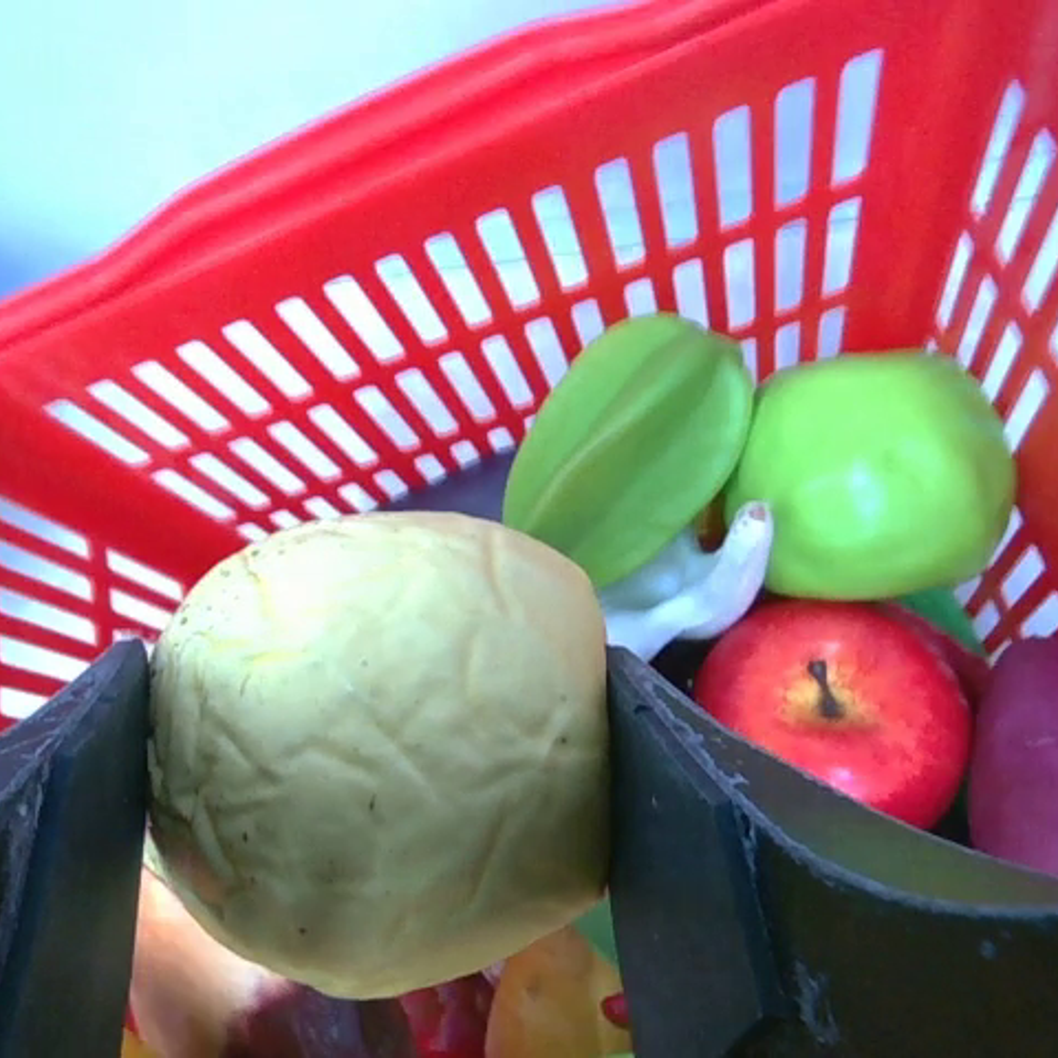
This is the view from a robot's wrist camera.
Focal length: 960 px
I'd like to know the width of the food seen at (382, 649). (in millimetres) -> 60 mm or so.
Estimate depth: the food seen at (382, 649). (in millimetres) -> I'd say 117 mm.
